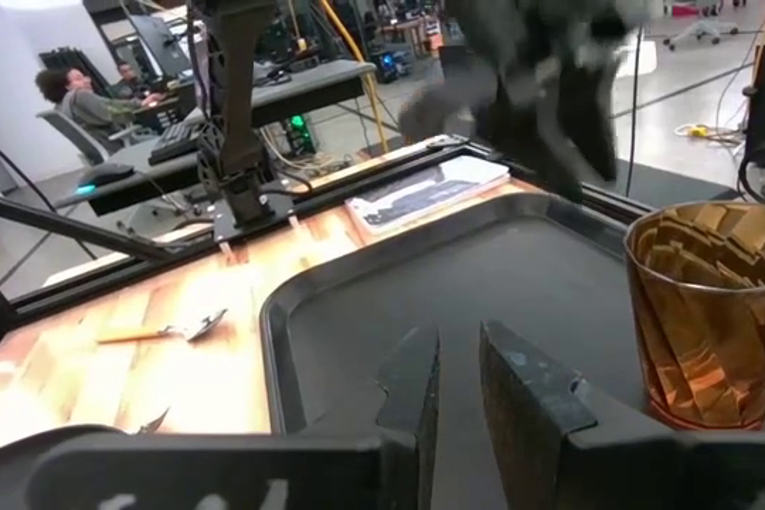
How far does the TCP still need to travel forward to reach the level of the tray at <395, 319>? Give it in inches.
12 inches
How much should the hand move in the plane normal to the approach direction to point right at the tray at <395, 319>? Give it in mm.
left by 35 millimeters, then down by 159 millimeters
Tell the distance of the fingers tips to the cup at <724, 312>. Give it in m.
0.17 meters
